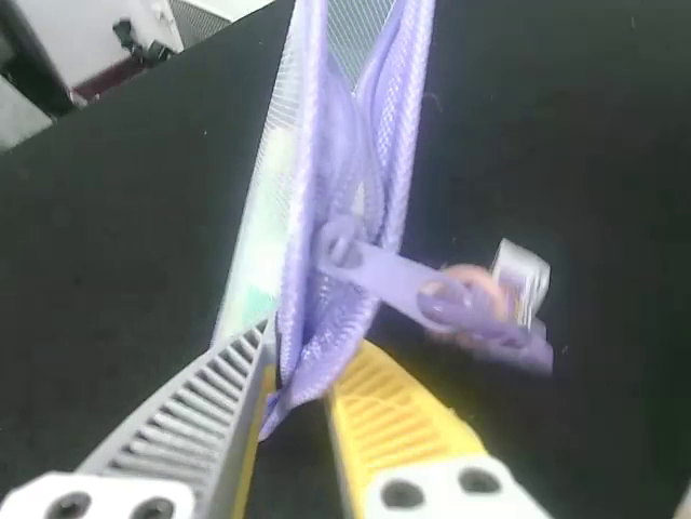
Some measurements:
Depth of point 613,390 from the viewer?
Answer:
251mm
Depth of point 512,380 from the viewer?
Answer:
261mm
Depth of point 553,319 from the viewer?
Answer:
279mm
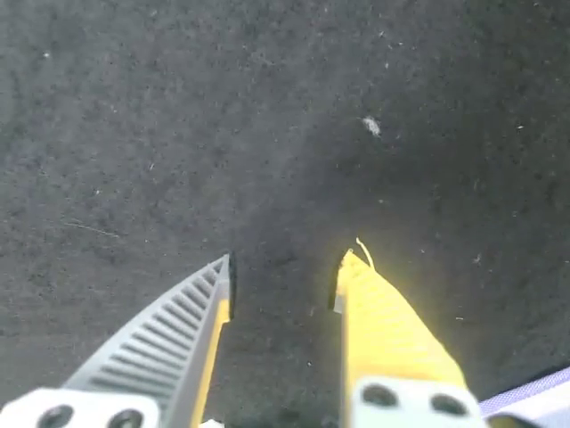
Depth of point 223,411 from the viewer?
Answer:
240mm
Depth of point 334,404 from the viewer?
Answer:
237mm
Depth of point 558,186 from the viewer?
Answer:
176mm
